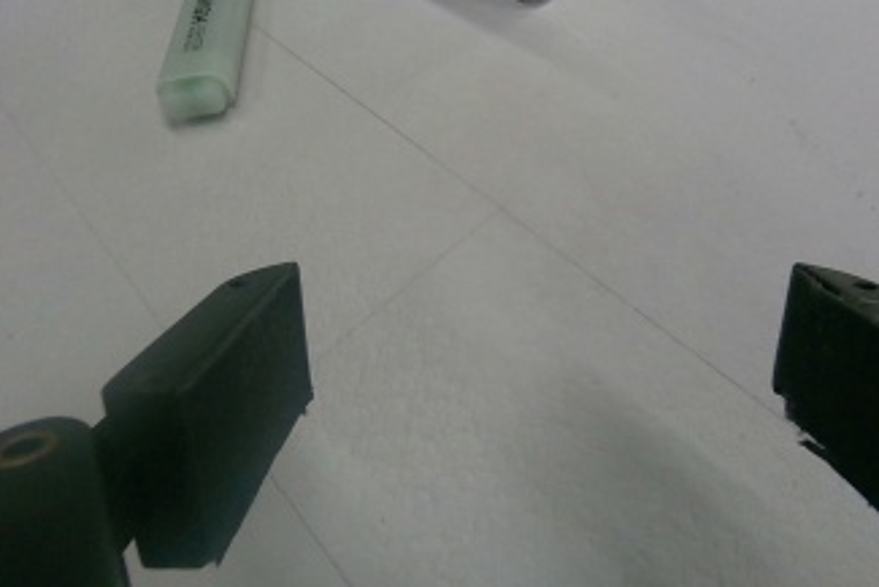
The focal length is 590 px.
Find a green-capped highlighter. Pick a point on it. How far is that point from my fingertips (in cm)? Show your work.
Where the fingertips would meet: at (534, 307), depth: about 11.2 cm
Green-capped highlighter: at (196, 90), depth: about 19.7 cm
Ahead = object depth - fingertip depth = 19.7 - 11.2 = 8.5 cm
Right of the fingertips: about -10.7 cm
Down from the fingertips: about -6.7 cm
Distance = sqrt(ahead^2 + right^2 + down^2) = sqrt(8.5^2 + (-10.7)^2 + (-6.7)^2) = 15.2 cm
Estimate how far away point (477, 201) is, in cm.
17.8
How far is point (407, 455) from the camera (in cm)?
13.6
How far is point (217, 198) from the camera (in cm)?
18.6
